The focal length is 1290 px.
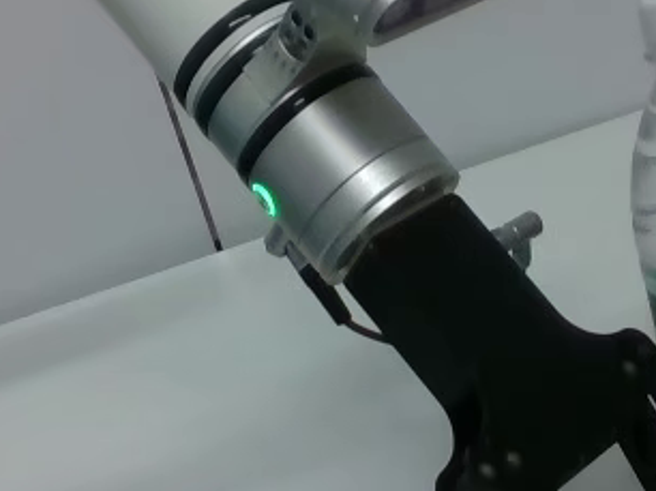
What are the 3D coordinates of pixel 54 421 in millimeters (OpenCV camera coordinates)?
(-141, 91, 674)

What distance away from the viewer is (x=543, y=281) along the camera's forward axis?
66.8 centimetres

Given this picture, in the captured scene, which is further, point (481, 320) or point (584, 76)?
point (584, 76)

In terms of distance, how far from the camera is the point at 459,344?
37.2 centimetres

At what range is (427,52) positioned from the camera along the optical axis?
85.2 cm

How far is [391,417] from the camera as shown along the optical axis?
0.577 metres

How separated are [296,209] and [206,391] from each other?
280 mm

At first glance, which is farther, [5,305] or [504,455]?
[5,305]

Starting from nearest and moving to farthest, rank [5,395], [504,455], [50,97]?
[504,455], [5,395], [50,97]

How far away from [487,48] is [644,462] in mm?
507

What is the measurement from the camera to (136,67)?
820mm

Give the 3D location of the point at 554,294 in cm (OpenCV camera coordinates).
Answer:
(11.4, 2.5, 65.0)

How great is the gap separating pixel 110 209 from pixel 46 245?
0.047 m

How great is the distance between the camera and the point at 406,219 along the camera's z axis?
38.7cm

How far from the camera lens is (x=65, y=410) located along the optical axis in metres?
0.683

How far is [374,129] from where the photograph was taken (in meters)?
0.392

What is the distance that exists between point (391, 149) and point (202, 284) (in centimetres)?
42.8

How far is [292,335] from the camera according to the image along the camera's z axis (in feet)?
2.269

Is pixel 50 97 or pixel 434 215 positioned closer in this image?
pixel 434 215

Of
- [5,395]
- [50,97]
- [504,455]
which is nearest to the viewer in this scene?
[504,455]

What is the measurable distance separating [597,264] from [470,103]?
230 millimetres

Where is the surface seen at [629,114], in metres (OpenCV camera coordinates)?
(0.205, -0.089, 0.879)

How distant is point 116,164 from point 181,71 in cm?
43.1
